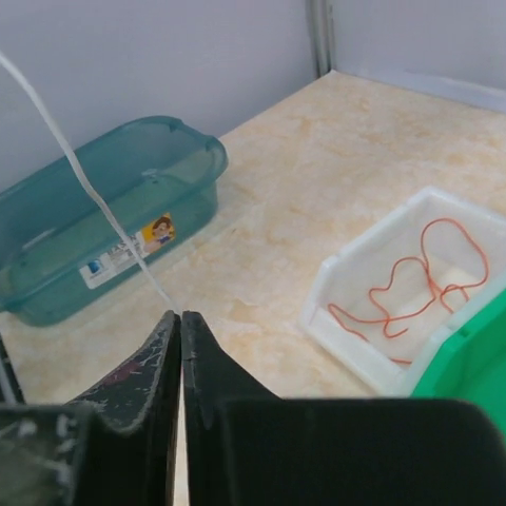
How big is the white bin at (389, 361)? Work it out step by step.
Real size ≈ 18.6 cm
Opposite edges: (337, 357), (483, 208)
Apparent size = √((483 - 337)² + (357 - 208)²) = 209 px
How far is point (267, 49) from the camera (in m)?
0.801
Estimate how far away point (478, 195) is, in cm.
51.9
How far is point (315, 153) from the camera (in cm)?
66.5
